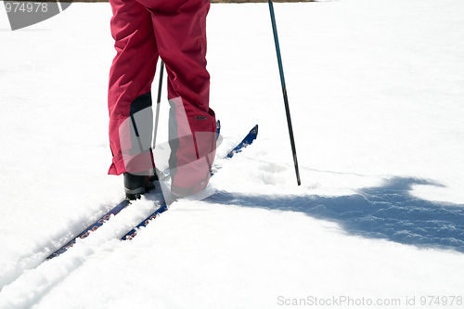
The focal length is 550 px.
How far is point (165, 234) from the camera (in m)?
1.90
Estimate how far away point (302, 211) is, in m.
2.04
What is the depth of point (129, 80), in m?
2.04
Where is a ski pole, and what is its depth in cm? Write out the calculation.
Position in the image: (158, 103)
Edges: (153, 148), (161, 60)
Span in the image = sqrt((161 - 153)^2 + (148 - 60)^2) = 88 px
Real span ≈ 39.8 cm
Depth = focal length * real span / span in the image = 550 * 39.8 / 88 = 248.8 cm
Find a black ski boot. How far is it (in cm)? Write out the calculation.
Position in the image: (139, 184)
Edges: (125, 191), (156, 174)
Span in the image = sqrt((156 - 125)^2 + (191 - 174)^2) = 35 px
Real span ≈ 13.4 cm
Depth = focal length * real span / span in the image = 550 * 13.4 / 35 = 210.6 cm
